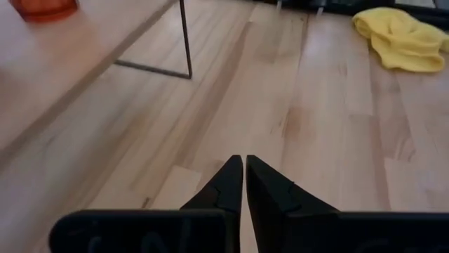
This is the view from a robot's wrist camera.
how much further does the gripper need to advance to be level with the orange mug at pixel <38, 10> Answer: 16.5 cm.
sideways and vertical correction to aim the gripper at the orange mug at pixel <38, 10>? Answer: Left 20.6 cm; up 9.1 cm.
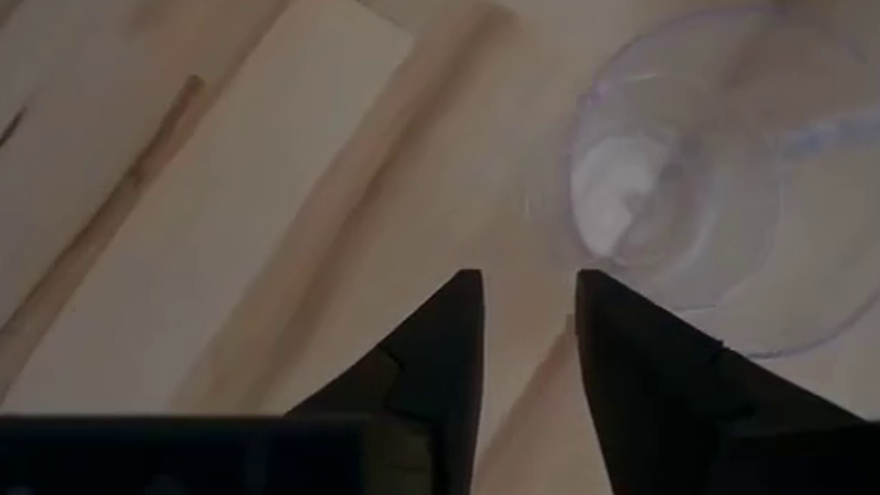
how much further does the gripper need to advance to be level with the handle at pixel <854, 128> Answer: 11.4 cm.
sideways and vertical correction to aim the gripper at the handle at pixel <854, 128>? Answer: Right 12.2 cm; up 0.5 cm.
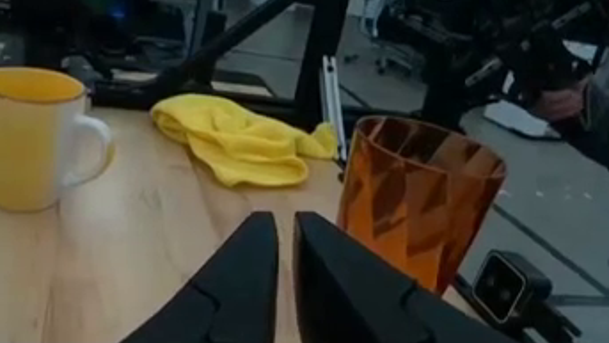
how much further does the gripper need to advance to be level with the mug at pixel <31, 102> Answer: 31.9 cm.
